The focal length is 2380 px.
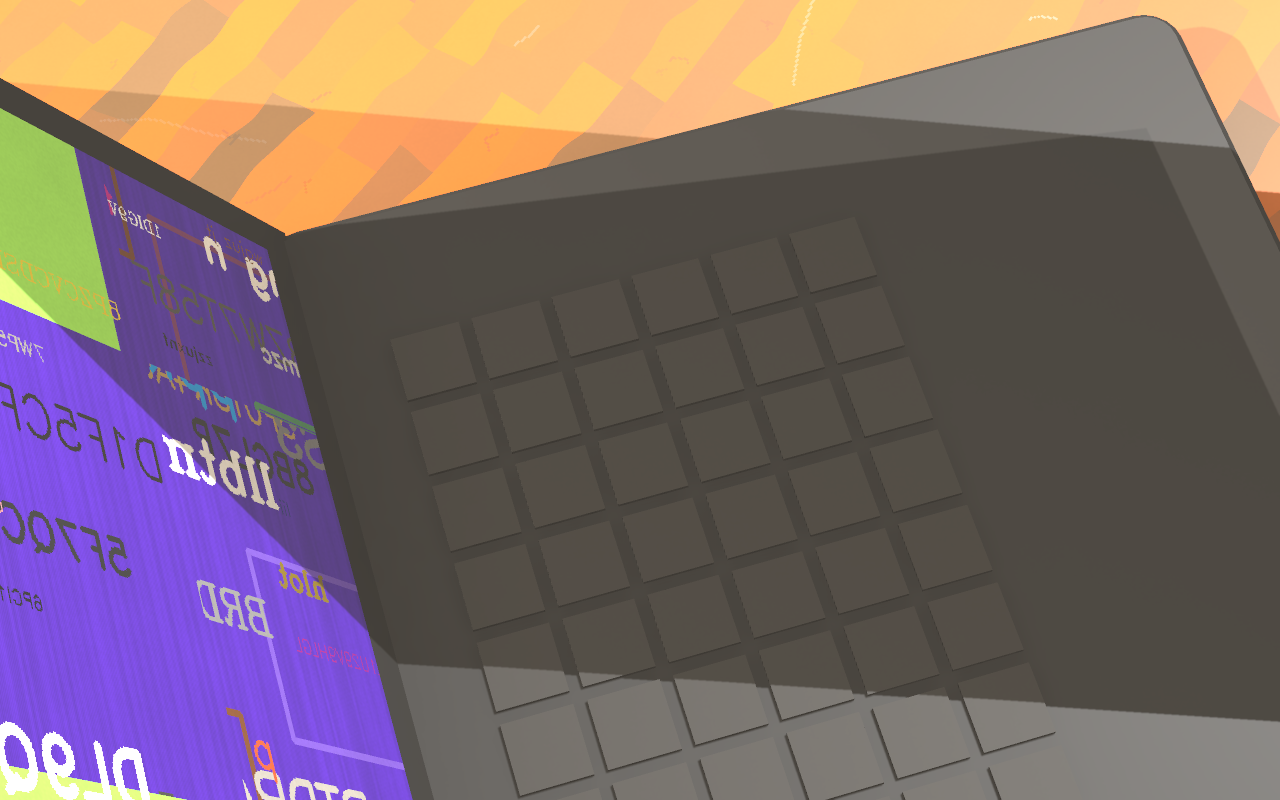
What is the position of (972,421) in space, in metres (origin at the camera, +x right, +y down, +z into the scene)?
(0.074, 0.005, 0.531)

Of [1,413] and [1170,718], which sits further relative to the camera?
[1170,718]

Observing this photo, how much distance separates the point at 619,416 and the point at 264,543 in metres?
0.09

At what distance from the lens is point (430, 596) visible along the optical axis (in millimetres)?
514

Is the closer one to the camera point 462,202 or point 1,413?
point 1,413

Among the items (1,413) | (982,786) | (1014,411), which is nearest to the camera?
(1,413)

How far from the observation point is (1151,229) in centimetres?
55.2

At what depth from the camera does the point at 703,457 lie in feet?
1.73

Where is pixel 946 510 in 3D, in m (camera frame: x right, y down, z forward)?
(0.067, 0.024, 0.521)

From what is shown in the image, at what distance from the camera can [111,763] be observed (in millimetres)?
401

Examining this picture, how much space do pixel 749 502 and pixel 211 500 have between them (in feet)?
0.40

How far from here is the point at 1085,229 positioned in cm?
55.3

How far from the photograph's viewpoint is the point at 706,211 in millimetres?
555

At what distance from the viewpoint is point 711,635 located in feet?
1.67

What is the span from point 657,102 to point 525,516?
0.12 m

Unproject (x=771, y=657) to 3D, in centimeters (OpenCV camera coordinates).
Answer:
(2.8, 5.5, 50.6)

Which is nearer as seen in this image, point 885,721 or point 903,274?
point 885,721

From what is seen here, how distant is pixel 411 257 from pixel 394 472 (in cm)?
5.4

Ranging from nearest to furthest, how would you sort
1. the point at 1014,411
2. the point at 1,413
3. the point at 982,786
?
the point at 1,413
the point at 982,786
the point at 1014,411

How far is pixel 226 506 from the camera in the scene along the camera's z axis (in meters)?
0.47

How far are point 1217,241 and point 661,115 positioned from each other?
13.6cm

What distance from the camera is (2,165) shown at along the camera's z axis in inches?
18.03

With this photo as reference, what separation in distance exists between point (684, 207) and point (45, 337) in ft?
0.55
